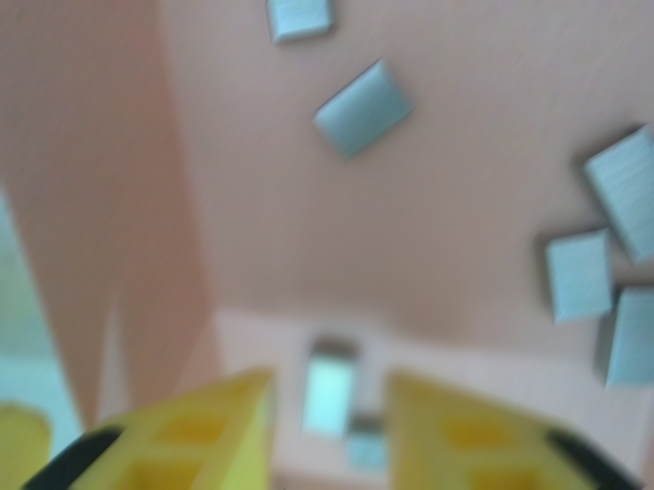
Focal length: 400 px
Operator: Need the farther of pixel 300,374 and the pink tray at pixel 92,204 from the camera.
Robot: Pixel 300,374
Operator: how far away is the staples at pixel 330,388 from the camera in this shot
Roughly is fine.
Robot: 11 centimeters
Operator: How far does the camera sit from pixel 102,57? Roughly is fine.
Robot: 7 centimeters
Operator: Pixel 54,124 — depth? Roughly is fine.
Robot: 7 centimeters
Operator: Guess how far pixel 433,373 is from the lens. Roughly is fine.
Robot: 11 centimeters
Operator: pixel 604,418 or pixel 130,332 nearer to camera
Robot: Pixel 130,332
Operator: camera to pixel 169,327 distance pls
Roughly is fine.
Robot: 9 centimeters
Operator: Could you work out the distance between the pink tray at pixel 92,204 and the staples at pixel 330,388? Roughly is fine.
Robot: 7 centimeters
